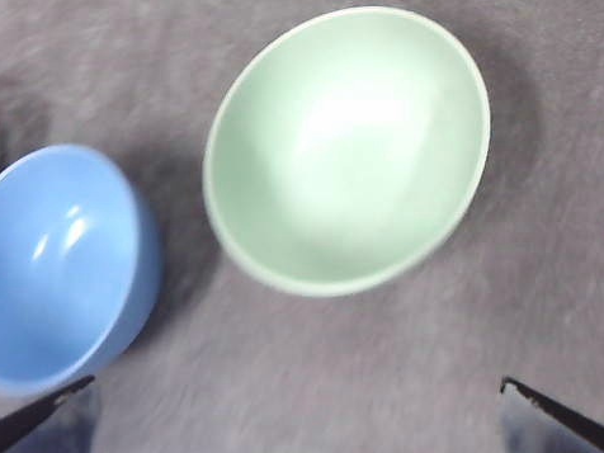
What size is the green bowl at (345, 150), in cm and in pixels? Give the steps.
Physical span ≈ 13.7 cm
Edge pixels: (278, 289), (415, 14)
Span in the image = sqrt((415 - 278)^2 + (289 - 14)^2) = 307 px
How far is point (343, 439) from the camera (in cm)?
28.7
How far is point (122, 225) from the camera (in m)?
0.36
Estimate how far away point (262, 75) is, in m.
0.29
